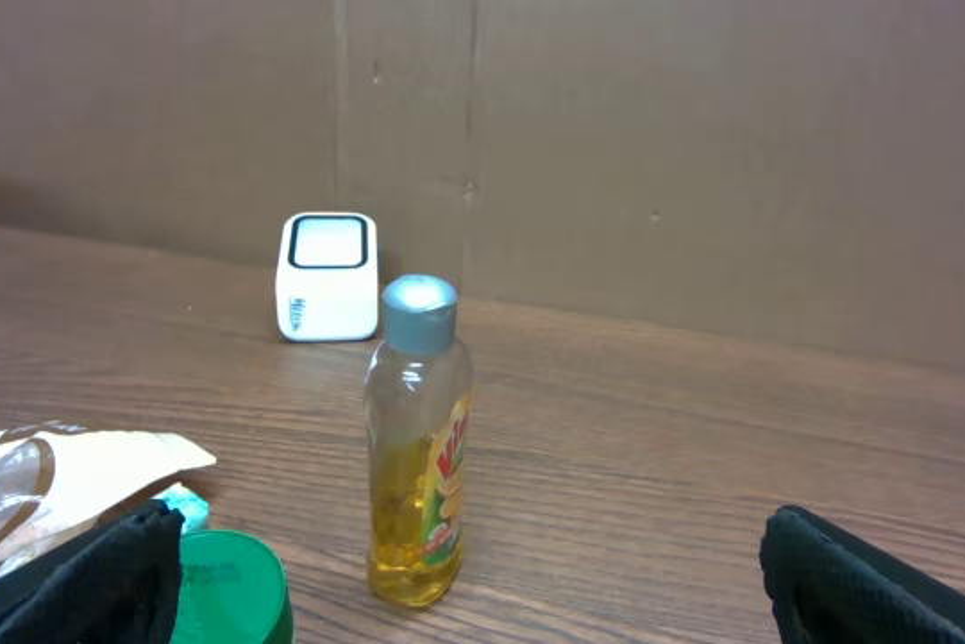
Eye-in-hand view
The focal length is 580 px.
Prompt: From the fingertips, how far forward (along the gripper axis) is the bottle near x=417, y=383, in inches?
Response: 5.4 in.

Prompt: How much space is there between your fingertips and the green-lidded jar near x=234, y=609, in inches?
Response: 5.6 in in a straight line.

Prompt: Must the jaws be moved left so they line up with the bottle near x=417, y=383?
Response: yes

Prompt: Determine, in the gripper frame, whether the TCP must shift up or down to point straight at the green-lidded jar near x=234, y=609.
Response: Go down.

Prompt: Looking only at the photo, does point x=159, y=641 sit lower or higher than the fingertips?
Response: Point x=159, y=641 is lower in the photo.

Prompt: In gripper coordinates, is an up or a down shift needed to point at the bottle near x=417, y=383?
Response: The gripper should go down.

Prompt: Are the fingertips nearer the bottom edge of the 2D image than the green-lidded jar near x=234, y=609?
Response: No.

